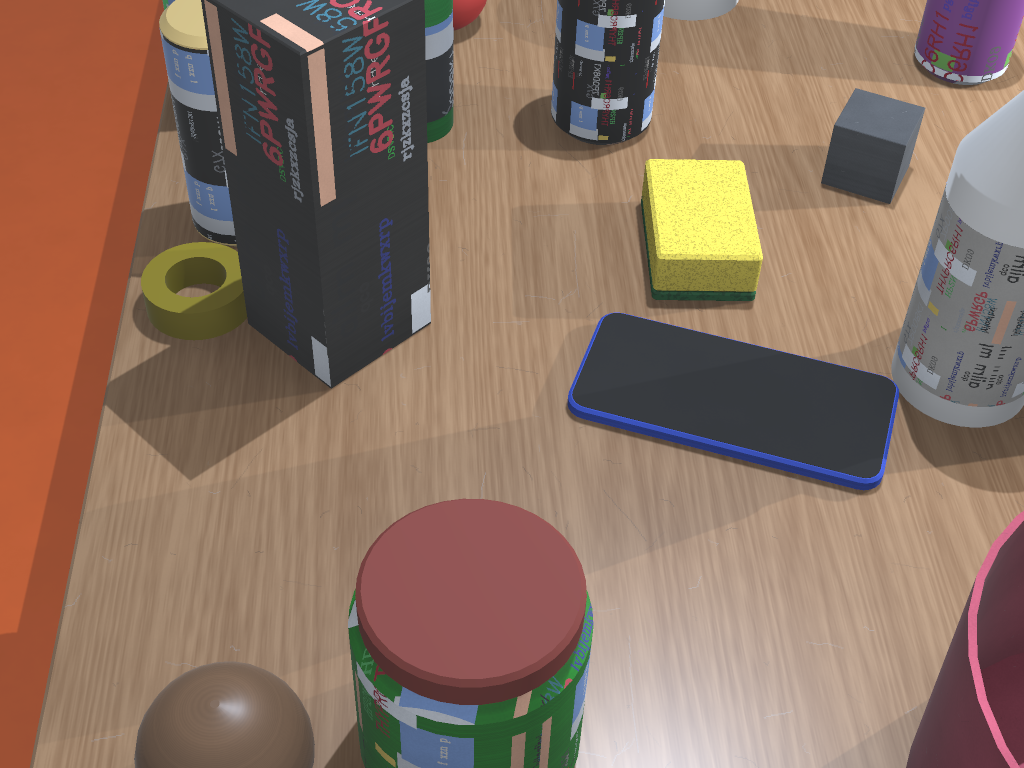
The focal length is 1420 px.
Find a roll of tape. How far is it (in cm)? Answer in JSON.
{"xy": [194, 310], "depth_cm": 72.8}
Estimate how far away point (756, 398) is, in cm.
71.0
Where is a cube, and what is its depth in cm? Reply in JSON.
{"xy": [872, 145], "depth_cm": 81.4}
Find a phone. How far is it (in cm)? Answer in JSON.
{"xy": [737, 400], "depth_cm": 70.8}
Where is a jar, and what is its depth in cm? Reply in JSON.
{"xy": [470, 641], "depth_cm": 48.9}
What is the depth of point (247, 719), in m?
0.512
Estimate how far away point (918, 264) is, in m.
0.798
